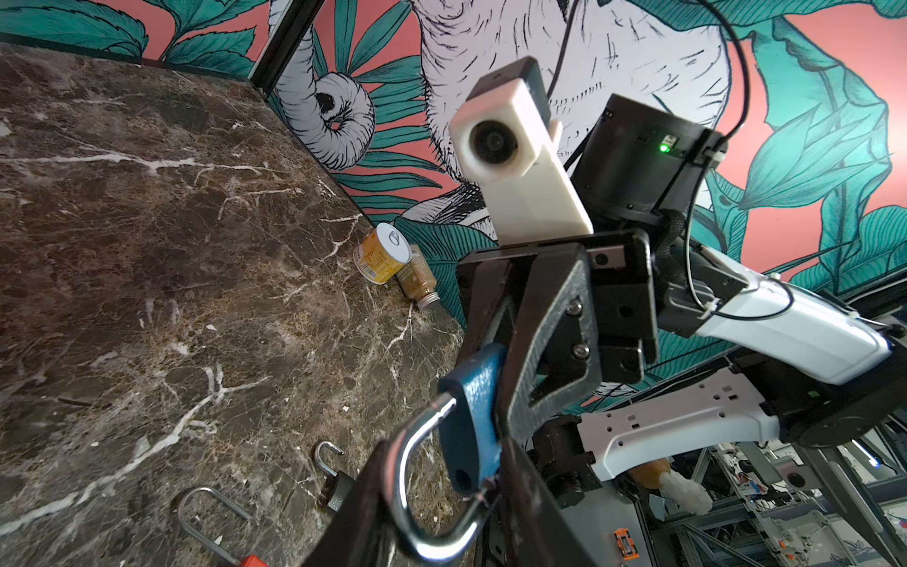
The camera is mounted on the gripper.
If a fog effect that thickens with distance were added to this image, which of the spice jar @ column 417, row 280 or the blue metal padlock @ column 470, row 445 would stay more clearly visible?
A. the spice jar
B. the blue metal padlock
B

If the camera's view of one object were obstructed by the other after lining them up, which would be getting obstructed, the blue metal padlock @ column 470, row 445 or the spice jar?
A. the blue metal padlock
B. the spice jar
B

